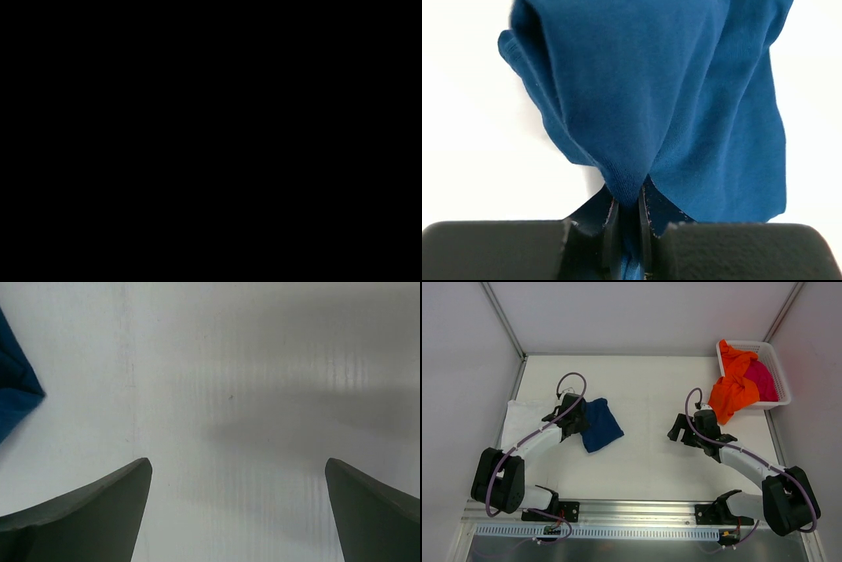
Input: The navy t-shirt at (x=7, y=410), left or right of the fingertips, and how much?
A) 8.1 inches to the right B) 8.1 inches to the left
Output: B
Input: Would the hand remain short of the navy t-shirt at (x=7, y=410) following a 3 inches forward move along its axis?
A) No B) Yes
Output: B
